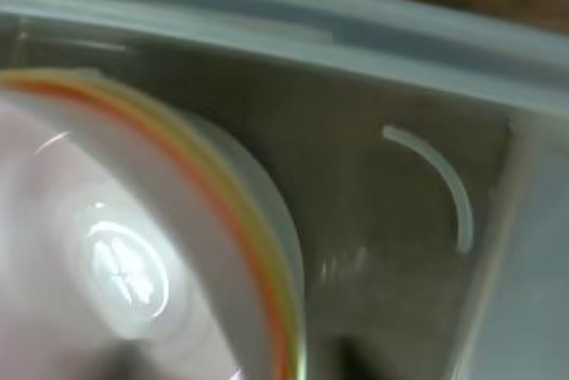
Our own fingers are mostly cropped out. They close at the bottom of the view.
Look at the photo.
> Which way, and how far, should the hand shift sideways to be centered on the container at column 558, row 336?
Right by 88mm
> Forward gap along the tool axis between gripper tips and the container?
36mm
